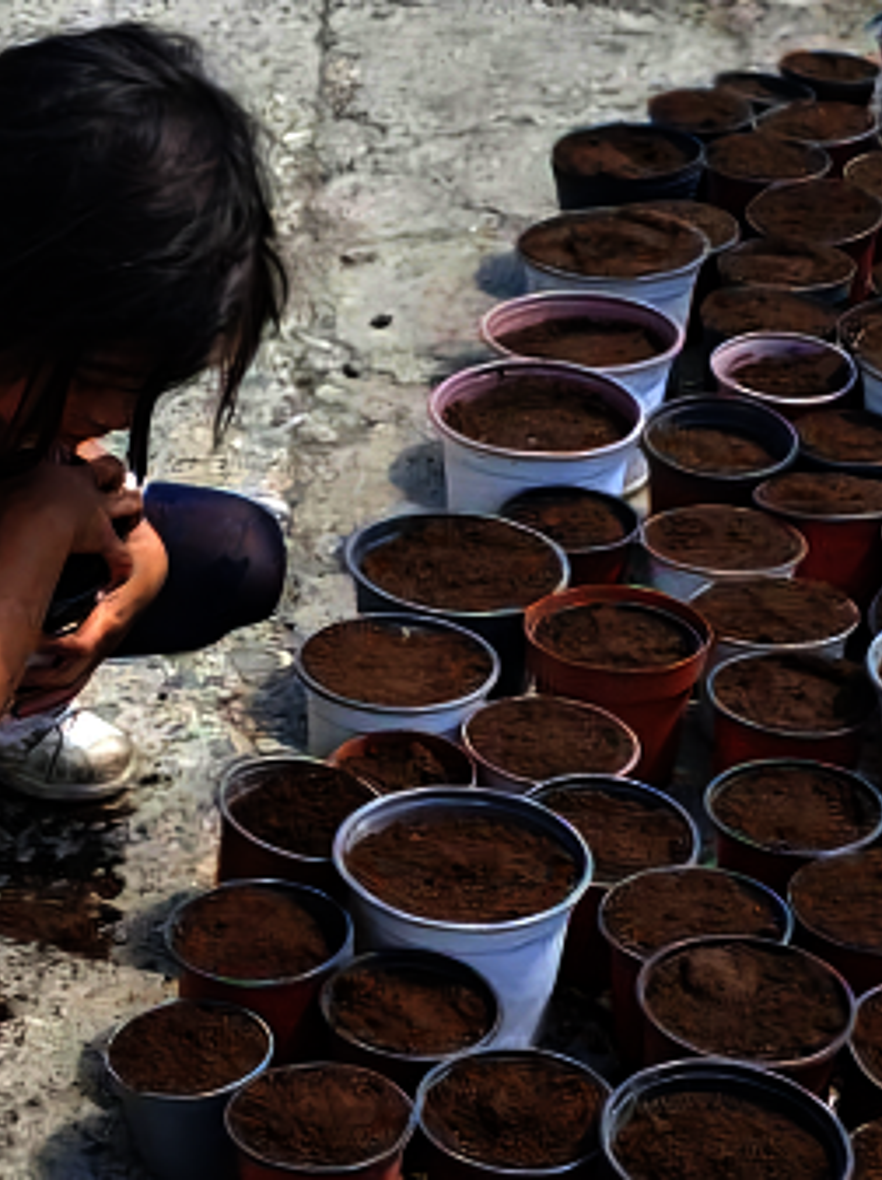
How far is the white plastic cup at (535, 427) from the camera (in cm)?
314.4
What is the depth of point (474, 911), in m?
2.27
